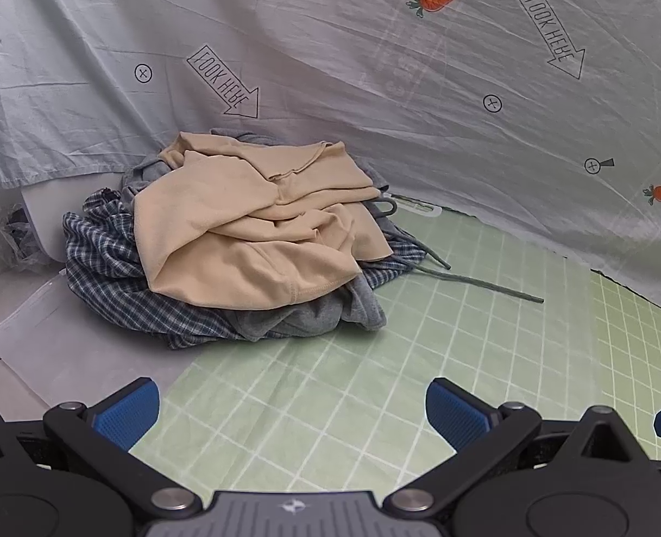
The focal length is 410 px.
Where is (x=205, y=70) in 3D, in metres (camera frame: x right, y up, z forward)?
(-0.174, 0.289, 0.516)

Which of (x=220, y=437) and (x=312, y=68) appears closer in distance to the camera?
(x=220, y=437)

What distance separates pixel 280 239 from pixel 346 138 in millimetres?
304

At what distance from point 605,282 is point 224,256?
0.60 meters

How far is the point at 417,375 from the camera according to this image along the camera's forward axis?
38.9 cm

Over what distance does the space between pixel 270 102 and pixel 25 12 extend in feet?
1.27

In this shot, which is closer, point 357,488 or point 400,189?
point 357,488

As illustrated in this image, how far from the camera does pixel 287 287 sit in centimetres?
36.4

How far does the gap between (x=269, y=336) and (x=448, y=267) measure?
26.5 centimetres

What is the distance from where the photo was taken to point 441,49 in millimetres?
527

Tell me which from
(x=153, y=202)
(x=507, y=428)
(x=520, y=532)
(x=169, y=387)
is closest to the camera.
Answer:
(x=520, y=532)

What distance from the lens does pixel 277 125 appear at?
61.2 cm

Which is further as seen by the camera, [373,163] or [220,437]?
[373,163]

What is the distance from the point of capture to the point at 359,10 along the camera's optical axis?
0.51 metres

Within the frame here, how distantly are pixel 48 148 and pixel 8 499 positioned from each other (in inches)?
17.84

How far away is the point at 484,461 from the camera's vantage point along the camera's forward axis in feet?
0.23

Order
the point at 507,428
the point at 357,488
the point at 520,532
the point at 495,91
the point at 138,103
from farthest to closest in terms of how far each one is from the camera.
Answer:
1. the point at 495,91
2. the point at 138,103
3. the point at 357,488
4. the point at 507,428
5. the point at 520,532

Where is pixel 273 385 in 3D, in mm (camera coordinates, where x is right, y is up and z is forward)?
(-51, -107, 359)

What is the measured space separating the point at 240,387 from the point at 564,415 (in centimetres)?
34.0

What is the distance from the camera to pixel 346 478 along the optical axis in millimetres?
297

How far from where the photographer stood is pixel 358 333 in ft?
1.38

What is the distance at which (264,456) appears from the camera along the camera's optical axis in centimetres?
30.3

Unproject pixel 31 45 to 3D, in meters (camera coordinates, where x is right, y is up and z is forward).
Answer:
(-0.316, 0.251, 0.300)
